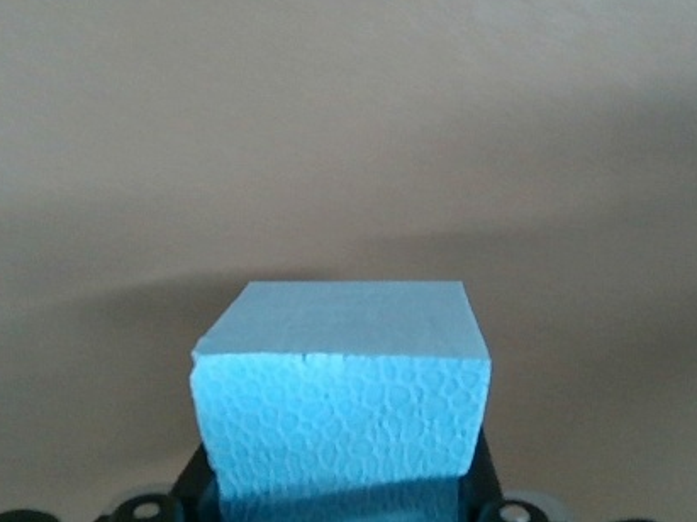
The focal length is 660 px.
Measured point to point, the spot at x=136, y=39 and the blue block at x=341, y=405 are 176 mm apart.
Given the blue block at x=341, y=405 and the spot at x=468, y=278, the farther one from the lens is the spot at x=468, y=278.
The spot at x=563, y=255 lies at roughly 285 mm from the camera.
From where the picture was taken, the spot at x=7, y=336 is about 265 mm away.
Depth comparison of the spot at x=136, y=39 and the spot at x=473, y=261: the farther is the spot at x=473, y=261.
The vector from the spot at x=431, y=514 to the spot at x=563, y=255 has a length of 179 mm.
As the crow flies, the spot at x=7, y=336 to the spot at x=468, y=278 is 187 mm.
